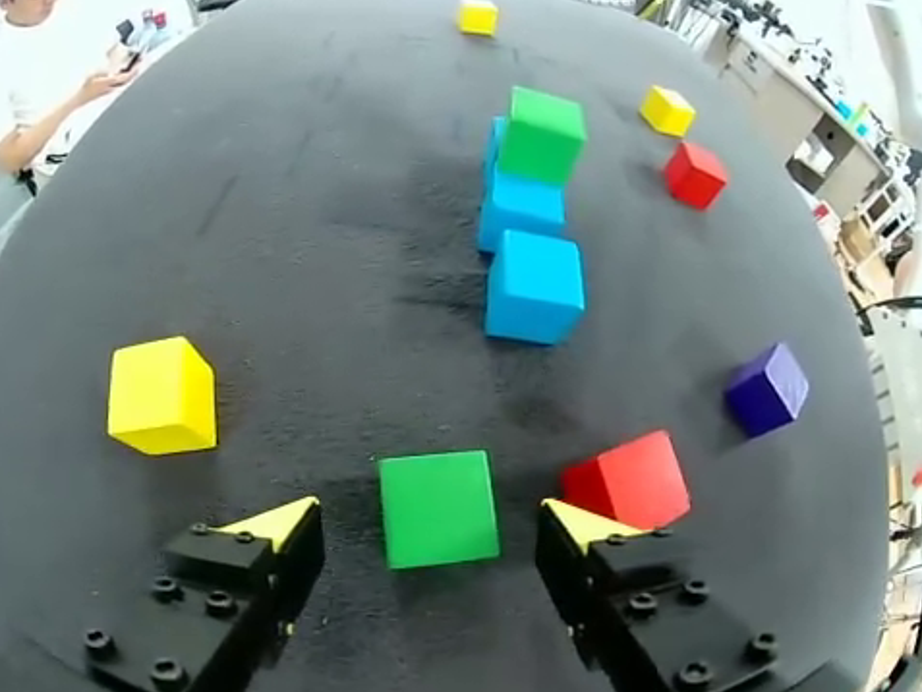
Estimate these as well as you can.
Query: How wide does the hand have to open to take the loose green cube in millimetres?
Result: 30
